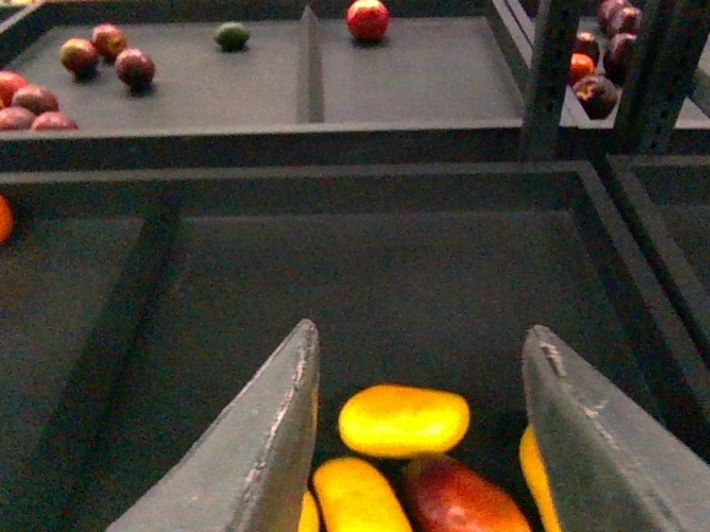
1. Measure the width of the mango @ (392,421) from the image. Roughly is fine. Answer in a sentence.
The mango @ (392,421) measures 65 mm across.
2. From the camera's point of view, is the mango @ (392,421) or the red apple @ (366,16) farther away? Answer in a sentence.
Out of the red apple @ (366,16) and the mango @ (392,421), the one further from the camera is the red apple.
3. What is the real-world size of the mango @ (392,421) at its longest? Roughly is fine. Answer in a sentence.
Physically, the mango @ (392,421) is about 122 mm in length.
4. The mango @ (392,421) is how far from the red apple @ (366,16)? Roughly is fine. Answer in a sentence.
Between the red apple @ (366,16) and the mango @ (392,421), the distance is 1086 mm.
